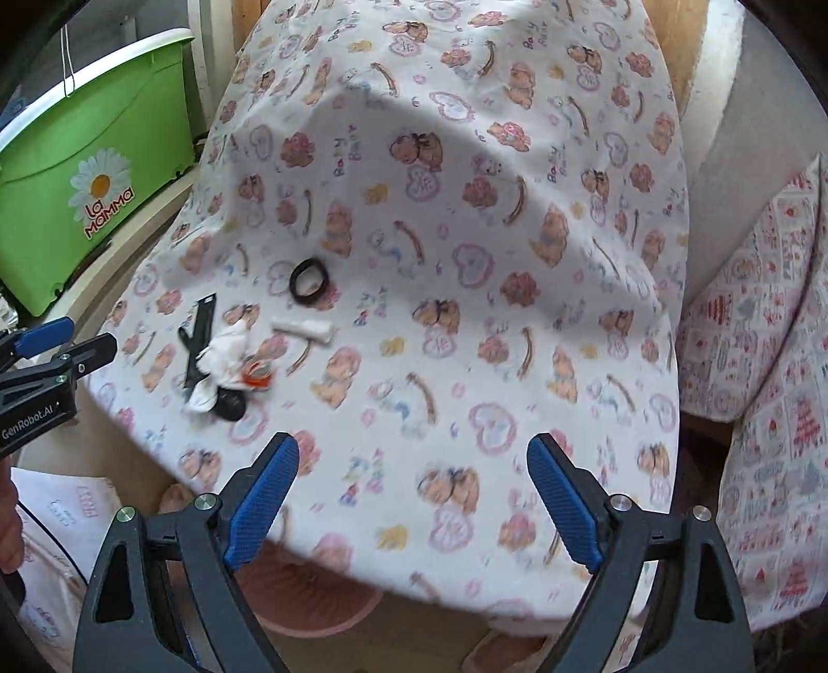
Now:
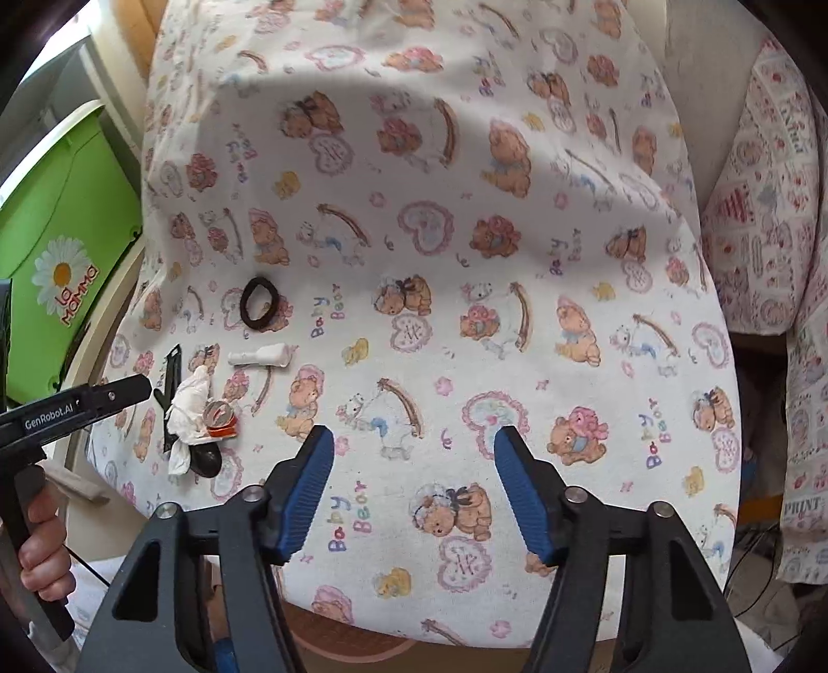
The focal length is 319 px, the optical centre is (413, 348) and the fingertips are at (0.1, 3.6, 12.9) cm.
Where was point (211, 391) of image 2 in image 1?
[247, 344]
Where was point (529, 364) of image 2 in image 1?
[524, 390]
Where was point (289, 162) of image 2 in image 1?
[385, 176]
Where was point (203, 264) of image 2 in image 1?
[261, 229]
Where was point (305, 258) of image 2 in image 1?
[366, 258]
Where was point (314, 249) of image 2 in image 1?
[377, 254]
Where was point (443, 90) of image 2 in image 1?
[524, 169]
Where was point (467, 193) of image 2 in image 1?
[511, 251]
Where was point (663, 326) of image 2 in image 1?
[628, 388]
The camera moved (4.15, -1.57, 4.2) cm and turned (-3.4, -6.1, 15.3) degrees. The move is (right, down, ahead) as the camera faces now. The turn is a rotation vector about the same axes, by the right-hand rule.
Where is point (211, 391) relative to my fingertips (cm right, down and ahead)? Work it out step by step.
Same point in image 1: (247, 344)
Lens distortion: too large to triangulate
Depth ≈ 19.7 cm
Right of the camera ≈ -14.7 cm
Down from the camera ≈ 3.1 cm
From the fingertips = (right, down, depth) − fingertips = (-14.7, 3.1, 19.7) − (0.1, 3.6, 12.9) = (-14.8, -0.5, 6.8) cm
Between the fingers? no
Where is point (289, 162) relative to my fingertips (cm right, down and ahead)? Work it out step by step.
Same point in image 1: (385, 176)
Lens distortion: too large to triangulate
Depth ≈ 15.4 cm
Right of the camera ≈ -7.3 cm
Down from the camera ≈ -11.0 cm
From the fingertips = (right, down, depth) − fingertips = (-7.3, -11.0, 15.4) − (0.1, 3.6, 12.9) = (-7.4, -14.6, 2.5) cm
Between the fingers? no
